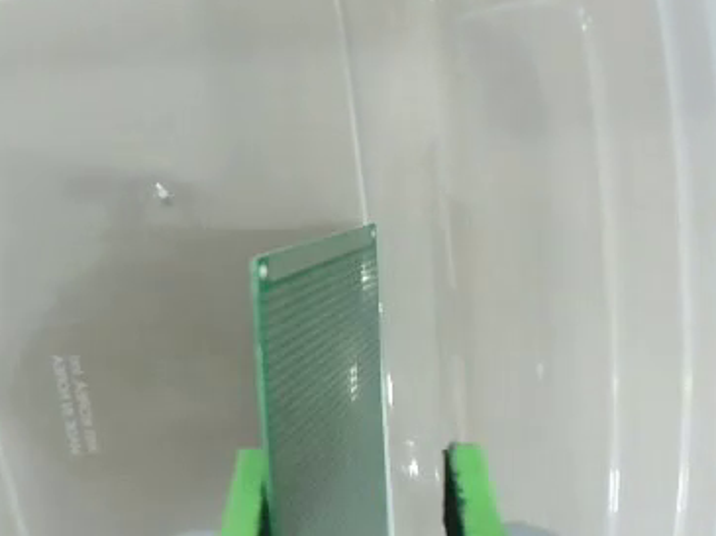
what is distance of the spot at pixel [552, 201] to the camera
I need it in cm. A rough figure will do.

about 23 centimetres

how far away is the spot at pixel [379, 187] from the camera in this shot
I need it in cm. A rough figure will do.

about 21 centimetres

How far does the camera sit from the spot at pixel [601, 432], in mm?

about 249 millimetres

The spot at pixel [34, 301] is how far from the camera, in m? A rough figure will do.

about 0.18 metres

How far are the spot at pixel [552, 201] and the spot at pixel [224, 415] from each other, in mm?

about 127 millimetres

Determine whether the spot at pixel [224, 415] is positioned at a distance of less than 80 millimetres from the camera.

nope

